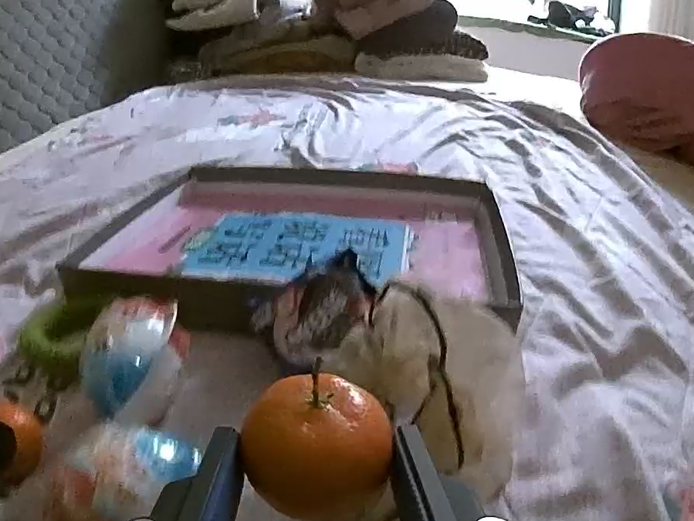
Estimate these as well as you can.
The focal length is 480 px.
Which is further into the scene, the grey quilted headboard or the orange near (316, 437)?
grey quilted headboard

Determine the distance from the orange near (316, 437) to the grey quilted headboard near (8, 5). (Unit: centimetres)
114.8

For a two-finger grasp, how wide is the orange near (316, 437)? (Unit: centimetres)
3.7

